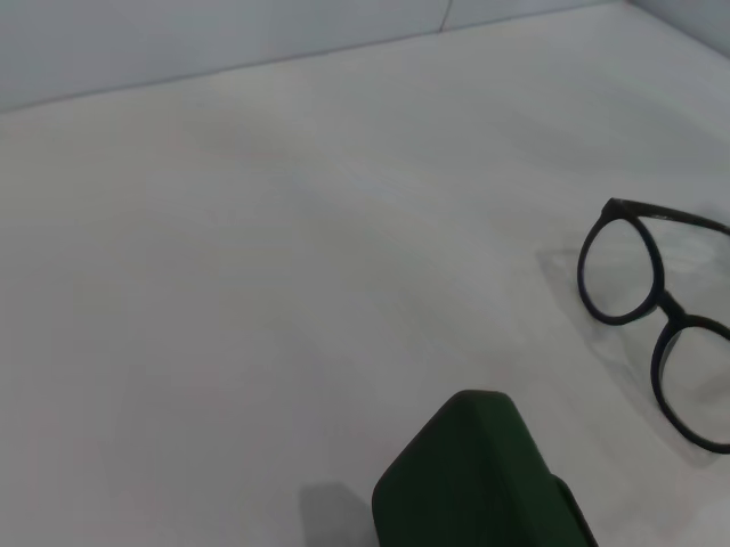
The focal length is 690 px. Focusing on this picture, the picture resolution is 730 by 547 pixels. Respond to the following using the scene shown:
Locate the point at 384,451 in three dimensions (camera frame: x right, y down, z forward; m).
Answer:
(0.012, 0.077, 0.305)

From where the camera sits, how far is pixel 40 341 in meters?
0.302

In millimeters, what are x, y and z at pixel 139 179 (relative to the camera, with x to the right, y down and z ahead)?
(-119, -53, 383)

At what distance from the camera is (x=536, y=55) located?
0.636 m

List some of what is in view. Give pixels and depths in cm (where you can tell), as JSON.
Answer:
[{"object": "lid", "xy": [479, 484]}, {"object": "lenses", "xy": [619, 269], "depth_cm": 43.5}]

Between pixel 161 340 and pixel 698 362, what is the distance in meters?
0.292

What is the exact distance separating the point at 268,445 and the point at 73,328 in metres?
0.101

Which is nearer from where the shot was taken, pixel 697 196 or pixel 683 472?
pixel 683 472

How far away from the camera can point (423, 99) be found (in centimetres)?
52.5

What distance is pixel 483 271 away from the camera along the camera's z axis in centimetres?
40.0

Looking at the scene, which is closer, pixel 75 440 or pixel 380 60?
pixel 75 440

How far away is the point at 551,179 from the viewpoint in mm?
488

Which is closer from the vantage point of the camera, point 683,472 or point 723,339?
point 683,472

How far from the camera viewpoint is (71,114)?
0.405m

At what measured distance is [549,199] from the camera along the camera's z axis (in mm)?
470

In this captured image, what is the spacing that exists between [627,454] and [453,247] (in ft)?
0.476

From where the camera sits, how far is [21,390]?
28.5 centimetres

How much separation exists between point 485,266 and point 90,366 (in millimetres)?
220
